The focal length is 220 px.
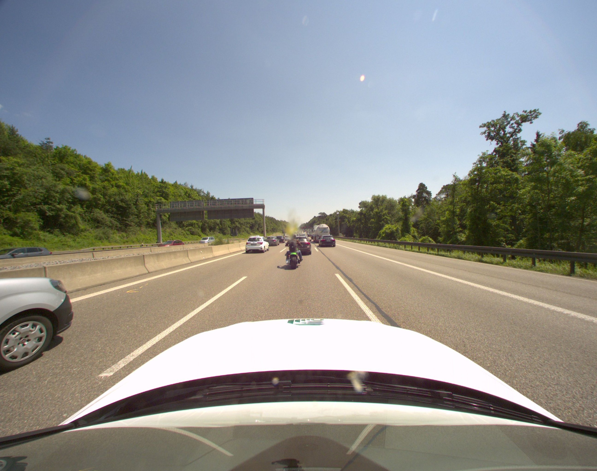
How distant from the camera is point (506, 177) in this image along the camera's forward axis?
80.1 feet

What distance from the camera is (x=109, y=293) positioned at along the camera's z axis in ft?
20.8

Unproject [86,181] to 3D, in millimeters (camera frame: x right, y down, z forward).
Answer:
(-35992, -8681, 37106)

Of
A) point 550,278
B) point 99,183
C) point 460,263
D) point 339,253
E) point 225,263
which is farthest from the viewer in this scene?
point 99,183

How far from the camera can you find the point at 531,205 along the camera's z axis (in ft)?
74.9

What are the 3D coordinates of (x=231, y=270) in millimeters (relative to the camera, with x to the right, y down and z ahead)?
(-3238, 1636, 10170)

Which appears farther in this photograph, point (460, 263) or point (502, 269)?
point (460, 263)

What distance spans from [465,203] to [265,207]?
33345 millimetres

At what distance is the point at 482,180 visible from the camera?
23855mm

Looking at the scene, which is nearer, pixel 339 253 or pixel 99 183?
pixel 339 253

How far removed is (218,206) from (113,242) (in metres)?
18.0

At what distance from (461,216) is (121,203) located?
59579mm

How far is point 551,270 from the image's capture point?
873 cm

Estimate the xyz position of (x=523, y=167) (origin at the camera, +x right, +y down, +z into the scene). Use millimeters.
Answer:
(18141, -5448, 18381)

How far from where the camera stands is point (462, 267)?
9.66 meters

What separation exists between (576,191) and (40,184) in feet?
184

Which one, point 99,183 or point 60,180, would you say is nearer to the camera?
point 60,180

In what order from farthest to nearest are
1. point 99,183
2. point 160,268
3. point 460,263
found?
point 99,183
point 460,263
point 160,268

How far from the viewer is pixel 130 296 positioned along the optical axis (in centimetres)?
592

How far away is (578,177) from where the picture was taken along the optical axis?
17.2 m

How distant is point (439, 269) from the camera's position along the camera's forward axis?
925cm

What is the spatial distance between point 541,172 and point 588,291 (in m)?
16.5

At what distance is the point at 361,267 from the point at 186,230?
66.8m
